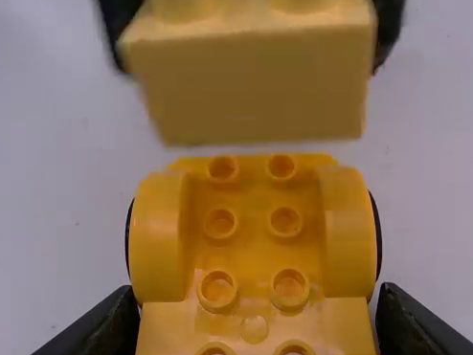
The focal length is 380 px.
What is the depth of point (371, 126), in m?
0.14
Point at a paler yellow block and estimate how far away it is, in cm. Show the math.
Location: (248, 45)
Opposite edges: (120, 39), (374, 39)
Span in pixels = 374 - 120 = 254 px
Real span ≈ 3.3 cm
Depth = focal length × real span / span in pixels = 380 × 3.3 / 254 = 4.9 cm
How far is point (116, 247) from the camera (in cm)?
11.6
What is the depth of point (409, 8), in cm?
18.7
